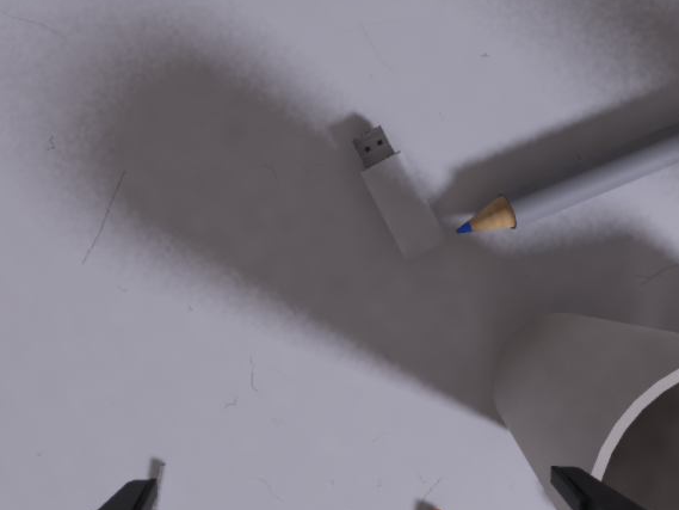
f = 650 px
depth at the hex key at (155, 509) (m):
0.258
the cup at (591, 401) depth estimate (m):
0.177
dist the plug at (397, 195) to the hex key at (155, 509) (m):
0.157
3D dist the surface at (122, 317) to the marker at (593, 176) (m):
0.188
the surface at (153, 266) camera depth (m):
0.250
